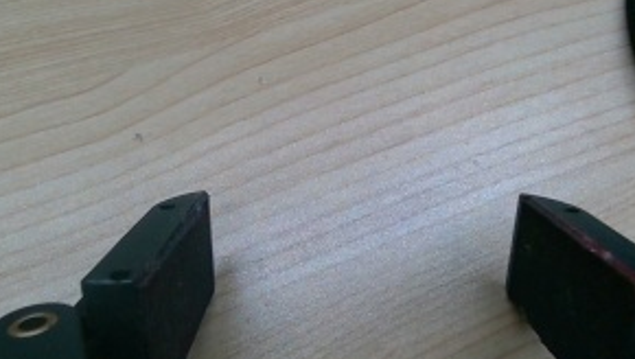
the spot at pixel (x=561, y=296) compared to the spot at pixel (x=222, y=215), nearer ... the spot at pixel (x=561, y=296)
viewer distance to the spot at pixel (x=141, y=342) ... 7.1 centimetres
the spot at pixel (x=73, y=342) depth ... 6.2 centimetres
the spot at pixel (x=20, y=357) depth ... 5.9 centimetres
